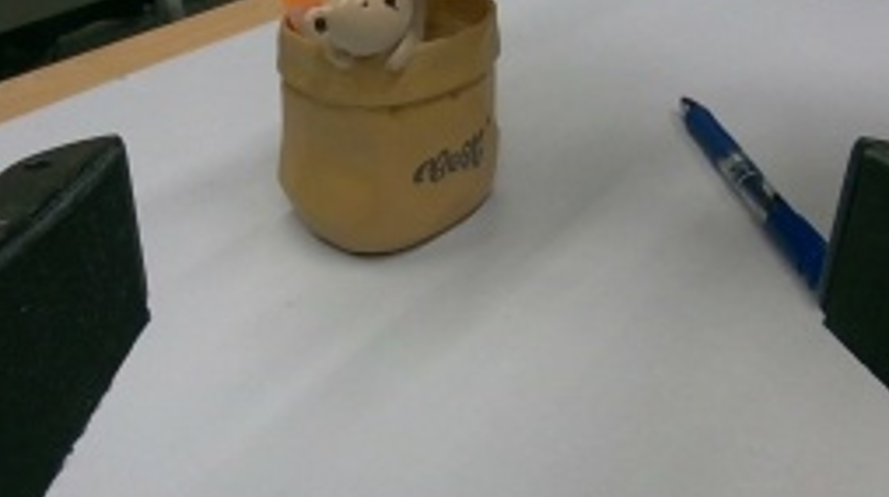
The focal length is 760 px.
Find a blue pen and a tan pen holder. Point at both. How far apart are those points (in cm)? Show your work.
Blue pen: pixel (789, 229), depth ≈ 26.8 cm
Tan pen holder: pixel (386, 159), depth ≈ 25.5 cm
Offset in the image plane ≈ 14.4 cm
Depth offset = 26.8 − 25.5 = 1.3 cm
Total distance = √(offset in the image plane² + depth offset²) = √(14.4² + 1.3²) = 14.5 cm
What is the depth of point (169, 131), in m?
0.363
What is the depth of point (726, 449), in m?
0.204
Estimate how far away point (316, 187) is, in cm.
27.0
